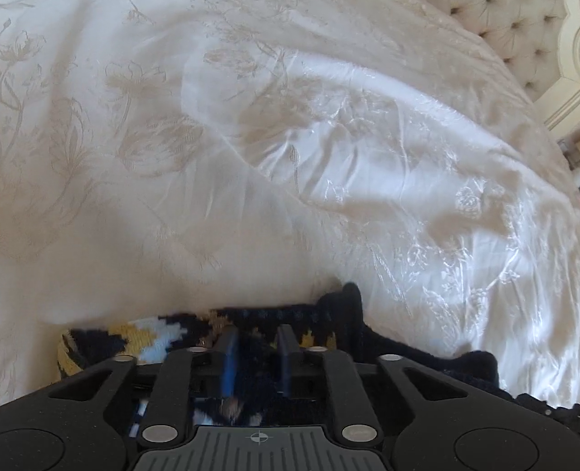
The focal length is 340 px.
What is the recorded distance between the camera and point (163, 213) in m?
0.174

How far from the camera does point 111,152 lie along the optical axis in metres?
0.179

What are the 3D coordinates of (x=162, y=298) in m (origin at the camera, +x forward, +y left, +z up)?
(0.157, 0.062, -0.031)

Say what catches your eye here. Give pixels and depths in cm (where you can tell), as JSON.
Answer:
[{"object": "tufted cream headboard", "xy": [502, 4]}, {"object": "cream bedspread", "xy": [217, 143], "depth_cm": 21.7}]

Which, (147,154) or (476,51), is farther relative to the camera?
(476,51)

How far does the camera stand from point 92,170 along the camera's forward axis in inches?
6.67

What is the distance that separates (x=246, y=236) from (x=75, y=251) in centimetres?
9.6

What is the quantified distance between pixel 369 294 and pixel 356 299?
0.074 ft

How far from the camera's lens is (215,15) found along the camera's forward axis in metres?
0.357

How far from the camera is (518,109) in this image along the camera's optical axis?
29.94 inches

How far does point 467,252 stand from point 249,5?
17.46 inches

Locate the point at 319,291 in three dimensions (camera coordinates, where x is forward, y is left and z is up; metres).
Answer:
(0.206, -0.018, -0.034)

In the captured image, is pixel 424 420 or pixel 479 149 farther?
pixel 479 149

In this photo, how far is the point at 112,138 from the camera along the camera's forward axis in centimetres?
18.5

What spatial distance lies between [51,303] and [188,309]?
0.069 meters

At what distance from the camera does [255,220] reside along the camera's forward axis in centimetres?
20.3

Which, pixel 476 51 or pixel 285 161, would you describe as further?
pixel 476 51

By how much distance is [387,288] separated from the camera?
243mm
